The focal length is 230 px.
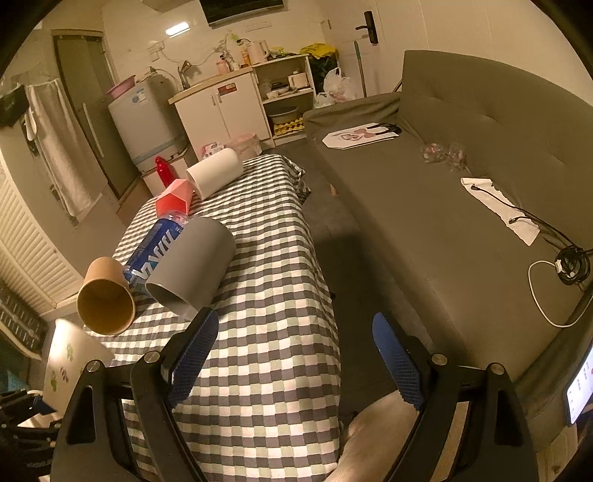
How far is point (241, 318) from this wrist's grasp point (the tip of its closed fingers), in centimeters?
10.6

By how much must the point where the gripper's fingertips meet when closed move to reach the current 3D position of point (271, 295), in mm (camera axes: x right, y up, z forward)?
(-26, -10, 97)

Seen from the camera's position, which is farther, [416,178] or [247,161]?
[416,178]

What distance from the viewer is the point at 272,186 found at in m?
0.386

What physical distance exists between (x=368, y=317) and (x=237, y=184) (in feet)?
2.032

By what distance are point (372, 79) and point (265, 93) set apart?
38.48 inches

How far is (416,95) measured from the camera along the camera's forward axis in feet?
2.556

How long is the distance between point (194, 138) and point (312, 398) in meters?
2.132

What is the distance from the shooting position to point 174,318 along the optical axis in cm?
23.5

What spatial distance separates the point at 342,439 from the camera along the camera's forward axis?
0.130 meters

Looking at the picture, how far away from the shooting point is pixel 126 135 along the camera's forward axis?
140.3 cm

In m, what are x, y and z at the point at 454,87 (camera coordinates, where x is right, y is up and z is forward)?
(0.606, 0.622, 0.550)

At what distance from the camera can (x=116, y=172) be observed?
1.391 meters

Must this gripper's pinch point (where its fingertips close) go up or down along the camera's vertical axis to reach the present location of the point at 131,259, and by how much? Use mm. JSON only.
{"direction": "up", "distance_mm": 24}

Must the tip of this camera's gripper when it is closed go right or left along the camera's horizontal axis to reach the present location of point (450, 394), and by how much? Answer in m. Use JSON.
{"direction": "right", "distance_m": 0.049}

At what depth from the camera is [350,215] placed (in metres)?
1.123

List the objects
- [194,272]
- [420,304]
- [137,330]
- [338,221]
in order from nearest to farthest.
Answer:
[194,272] < [137,330] < [420,304] < [338,221]

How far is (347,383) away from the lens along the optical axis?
0.618 meters

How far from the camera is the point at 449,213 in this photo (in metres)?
0.523

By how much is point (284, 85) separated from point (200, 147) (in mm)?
982

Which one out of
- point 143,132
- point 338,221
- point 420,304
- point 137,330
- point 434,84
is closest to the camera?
point 137,330

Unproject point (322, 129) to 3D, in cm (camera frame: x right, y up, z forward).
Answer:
(13.1, 60.6, 104.8)

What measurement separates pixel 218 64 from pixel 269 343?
218.3 centimetres

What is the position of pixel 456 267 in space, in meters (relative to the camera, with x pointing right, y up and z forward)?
(0.352, -0.041, 0.415)

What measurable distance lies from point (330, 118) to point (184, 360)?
1197 millimetres

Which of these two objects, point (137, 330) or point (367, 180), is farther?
point (367, 180)

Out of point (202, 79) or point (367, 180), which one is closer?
point (367, 180)
